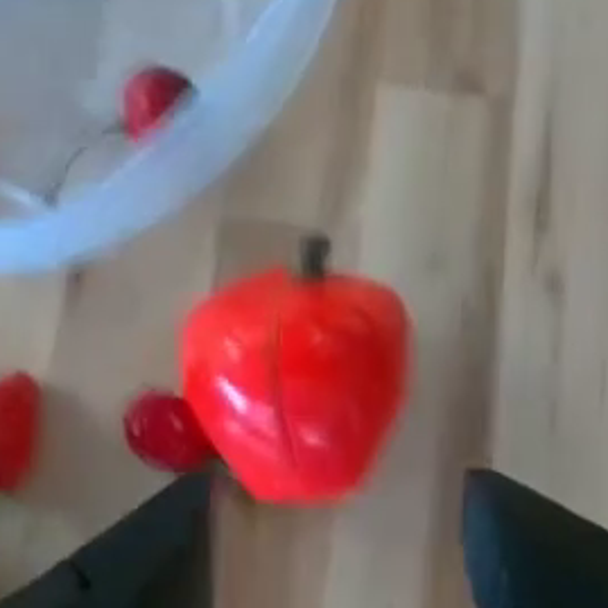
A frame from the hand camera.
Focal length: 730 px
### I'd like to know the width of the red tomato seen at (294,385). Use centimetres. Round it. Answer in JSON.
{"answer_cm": 6}

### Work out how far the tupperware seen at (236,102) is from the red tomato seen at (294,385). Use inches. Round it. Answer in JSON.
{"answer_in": 4}

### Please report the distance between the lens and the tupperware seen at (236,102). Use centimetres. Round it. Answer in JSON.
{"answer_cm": 23}

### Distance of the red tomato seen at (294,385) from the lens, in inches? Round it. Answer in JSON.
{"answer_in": 7}

